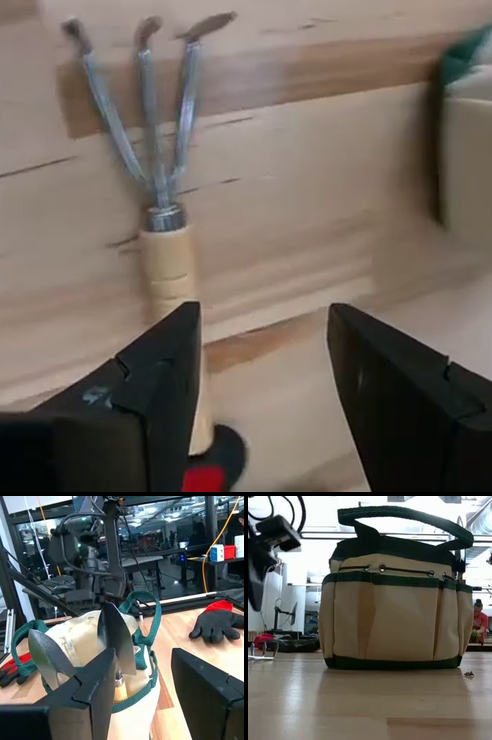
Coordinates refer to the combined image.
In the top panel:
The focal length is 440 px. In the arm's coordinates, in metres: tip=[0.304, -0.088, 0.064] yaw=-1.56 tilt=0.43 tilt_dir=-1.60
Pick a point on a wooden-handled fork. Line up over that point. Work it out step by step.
Wooden-handled fork: at (155, 178)
Where the gripper would land: (181, 248)
Offset right in the image ≈ -0.006 m
Offset up in the image ≈ 0.024 m
Image right, in the arm's axes = (cos(yaw), sin(yaw)) = (cos(-1.56), sin(-1.56)) = (0.011, -1.000)
Image up, in the arm's axes = (-sin(yaw), cos(yaw)) = (1.000, 0.011)
Move = offset right × image right + offset up × image up = -0.006 × (0.011, -1.000) + 0.024 × (1.000, 0.011) = (0.024, 0.006) m
Goal = tip + move = (0.304, -0.088) + (0.024, 0.006) = (0.328, -0.082) m
Length of the move = √(0.024² + 0.006²) = 0.025 m
Lined up to begin with (within 0.02 m)? 0.025 ≥ 0.02, so no
